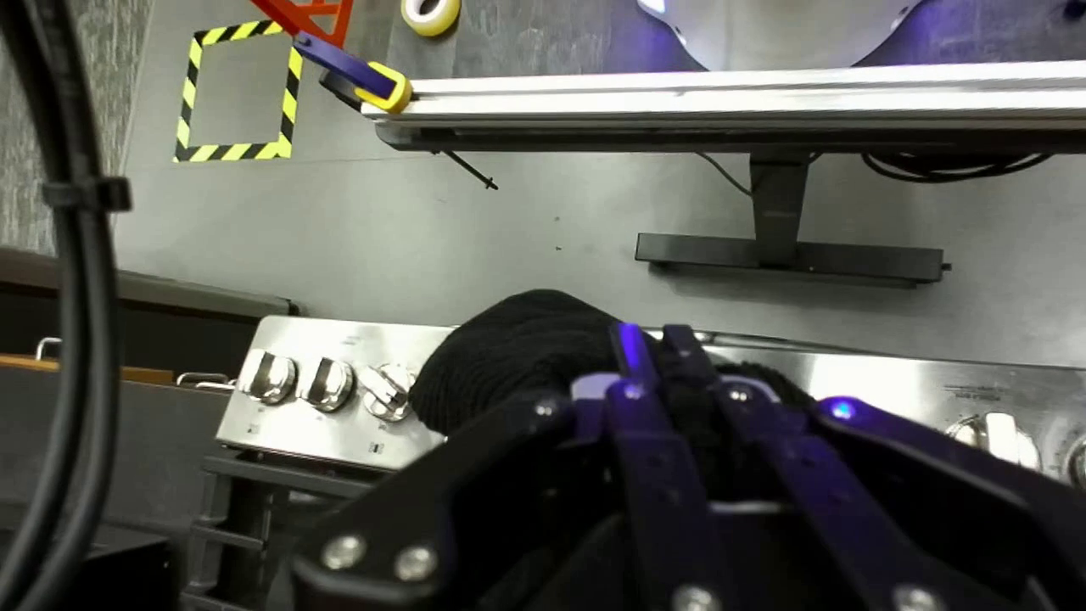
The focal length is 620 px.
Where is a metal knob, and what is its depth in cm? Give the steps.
Position in the image: (269, 372)
Edges: (259, 400), (274, 354)
Apparent size = sqrt((274 - 259)^2 + (400 - 354)^2) = 48 px
Real size: about 4.5 cm
Depth = focal length * real size / apparent size = 620 * 4.5 / 48 = 58.1 cm
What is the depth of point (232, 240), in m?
1.956
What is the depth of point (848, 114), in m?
0.349
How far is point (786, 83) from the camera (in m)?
0.360
